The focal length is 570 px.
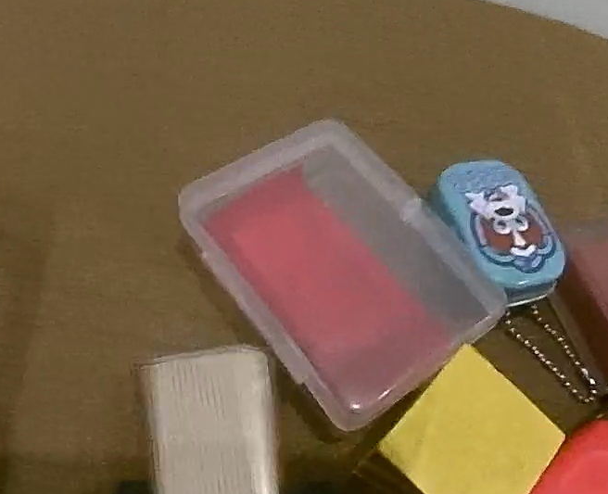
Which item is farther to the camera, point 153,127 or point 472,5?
point 472,5

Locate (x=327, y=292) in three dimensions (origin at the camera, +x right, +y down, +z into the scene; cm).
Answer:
(0.6, 1.1, 13.4)

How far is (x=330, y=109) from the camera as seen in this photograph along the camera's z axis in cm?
18.1

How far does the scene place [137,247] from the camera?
148 millimetres

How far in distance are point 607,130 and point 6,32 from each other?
234mm

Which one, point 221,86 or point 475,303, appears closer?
point 475,303

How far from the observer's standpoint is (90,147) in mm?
165

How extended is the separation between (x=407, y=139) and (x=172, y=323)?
9.2cm

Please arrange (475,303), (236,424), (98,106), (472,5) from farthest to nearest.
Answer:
(472,5) → (98,106) → (475,303) → (236,424)

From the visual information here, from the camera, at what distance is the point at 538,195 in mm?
171

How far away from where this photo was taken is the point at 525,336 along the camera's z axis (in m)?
0.15

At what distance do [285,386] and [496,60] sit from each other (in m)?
0.15

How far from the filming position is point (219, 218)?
0.474ft

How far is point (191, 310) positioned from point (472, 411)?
0.07m

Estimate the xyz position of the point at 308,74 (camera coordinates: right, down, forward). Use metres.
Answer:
(0.003, -0.059, 0.189)

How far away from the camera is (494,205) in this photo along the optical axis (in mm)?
147

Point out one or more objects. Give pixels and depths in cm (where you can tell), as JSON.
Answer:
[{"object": "blue charm", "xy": [497, 229], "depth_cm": 14.2}, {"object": "yellow cube", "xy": [470, 456], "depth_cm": 10.1}, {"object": "clear plastic box", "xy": [339, 271]}]

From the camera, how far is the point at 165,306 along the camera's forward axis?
0.14m
